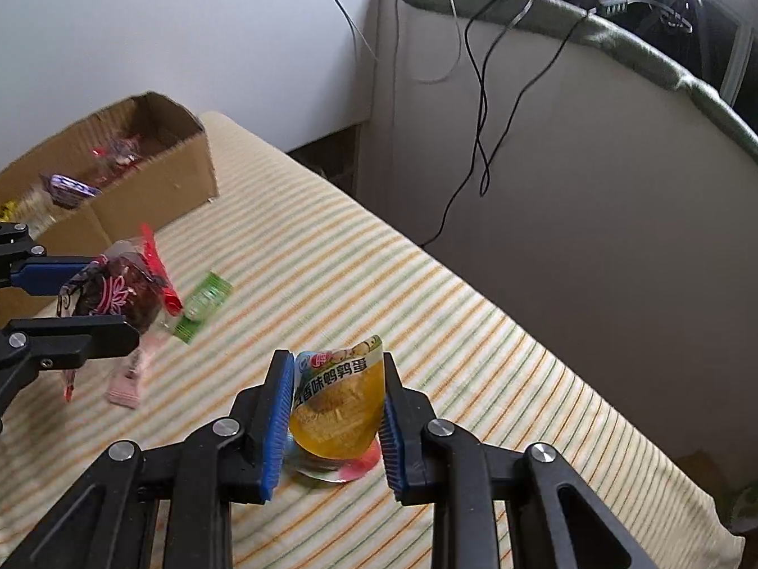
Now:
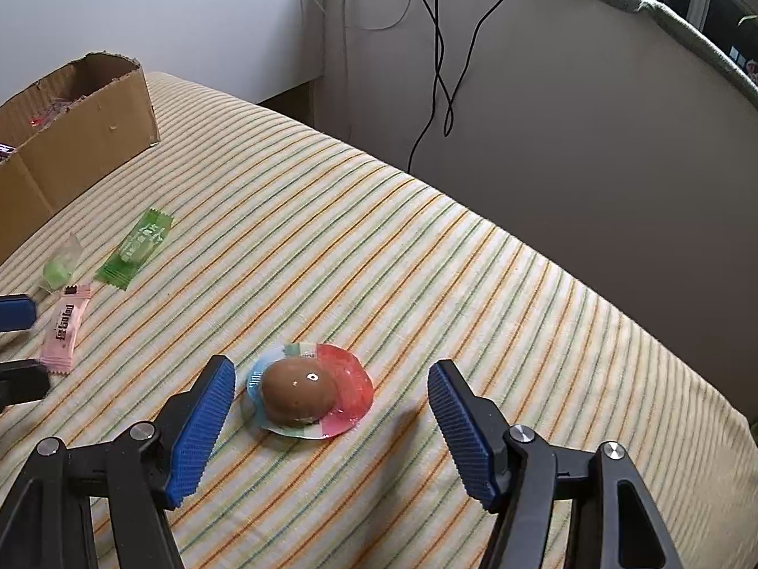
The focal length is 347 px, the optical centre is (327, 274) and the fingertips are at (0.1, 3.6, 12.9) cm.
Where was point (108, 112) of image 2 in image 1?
[174, 172]
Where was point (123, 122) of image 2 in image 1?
[187, 182]
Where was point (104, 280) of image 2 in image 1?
[169, 332]
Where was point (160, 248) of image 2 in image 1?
[221, 311]
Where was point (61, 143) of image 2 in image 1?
[129, 196]
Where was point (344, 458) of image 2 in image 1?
[353, 498]
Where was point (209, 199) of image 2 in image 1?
[264, 270]
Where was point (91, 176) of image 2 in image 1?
[152, 224]
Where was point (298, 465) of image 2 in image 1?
[317, 499]
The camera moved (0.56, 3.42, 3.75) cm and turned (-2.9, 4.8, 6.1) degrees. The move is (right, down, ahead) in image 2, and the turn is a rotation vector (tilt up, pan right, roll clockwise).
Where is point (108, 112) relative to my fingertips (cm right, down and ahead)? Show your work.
Match in image 1: (174, 172)
Lens distortion: too large to triangulate
Depth ≈ 17.6 cm
Right of the camera ≈ -14.4 cm
Down from the camera ≈ -10.6 cm
Offset = (right, down, depth) - fingertips = (-14.4, -10.6, 17.6) - (0.1, 3.6, 12.9) = (-14.5, -14.2, 4.7) cm
Between the fingers? no
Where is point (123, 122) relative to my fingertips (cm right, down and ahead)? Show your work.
Match in image 1: (187, 182)
Lens distortion: too large to triangulate
Depth ≈ 19.2 cm
Right of the camera ≈ -14.1 cm
Down from the camera ≈ -10.4 cm
Offset = (right, down, depth) - fingertips = (-14.1, -10.4, 19.2) - (0.1, 3.6, 12.9) = (-14.2, -14.0, 6.3) cm
Between the fingers? no
